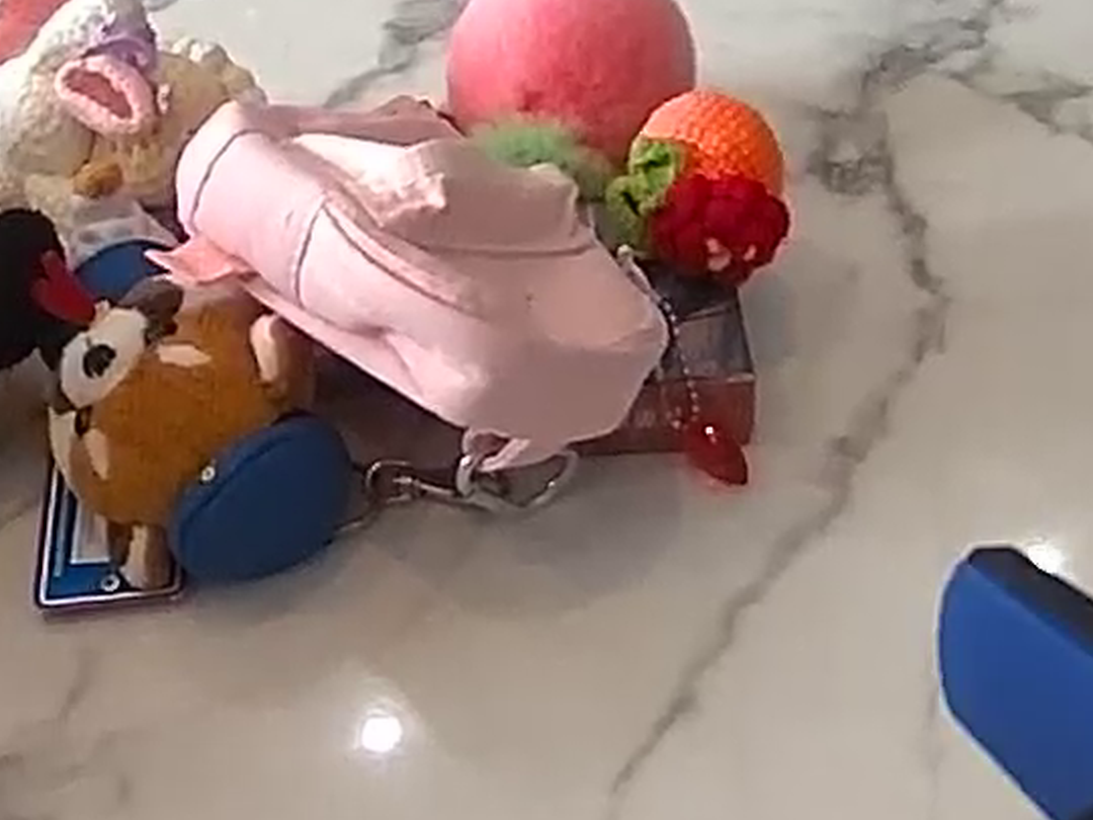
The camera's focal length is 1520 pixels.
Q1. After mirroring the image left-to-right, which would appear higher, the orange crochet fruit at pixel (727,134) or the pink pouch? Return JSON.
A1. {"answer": "the orange crochet fruit"}

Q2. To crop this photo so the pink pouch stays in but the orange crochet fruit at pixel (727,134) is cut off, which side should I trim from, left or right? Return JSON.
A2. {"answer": "right"}

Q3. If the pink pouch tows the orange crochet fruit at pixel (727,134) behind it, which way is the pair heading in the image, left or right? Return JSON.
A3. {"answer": "left"}

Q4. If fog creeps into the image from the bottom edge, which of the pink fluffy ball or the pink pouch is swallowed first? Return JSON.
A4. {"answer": "the pink pouch"}

